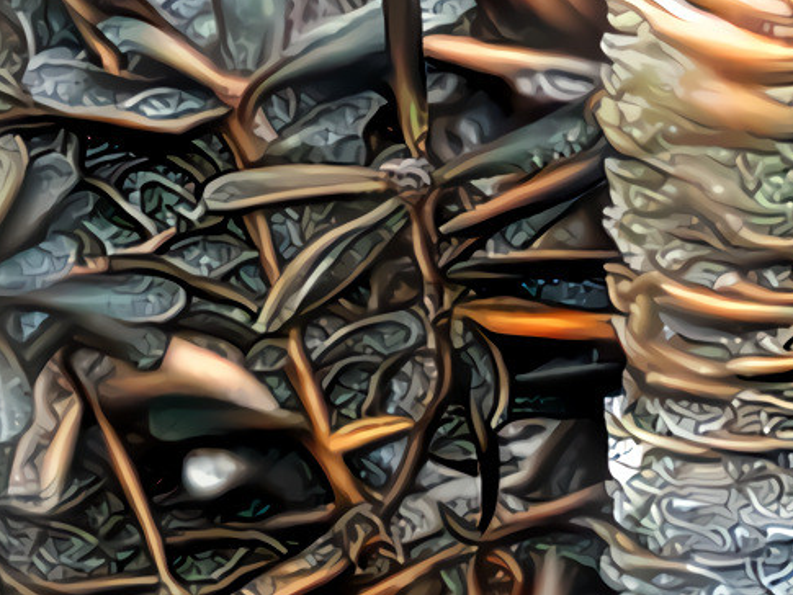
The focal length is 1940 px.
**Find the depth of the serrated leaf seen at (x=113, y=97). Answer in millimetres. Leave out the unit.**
247

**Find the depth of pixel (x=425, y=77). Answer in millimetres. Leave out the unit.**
246

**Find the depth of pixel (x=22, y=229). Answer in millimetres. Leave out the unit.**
247

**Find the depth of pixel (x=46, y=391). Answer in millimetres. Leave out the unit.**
249

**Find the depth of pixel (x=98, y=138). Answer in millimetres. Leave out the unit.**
248

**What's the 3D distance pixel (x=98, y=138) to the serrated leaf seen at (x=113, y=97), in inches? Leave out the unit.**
0.2

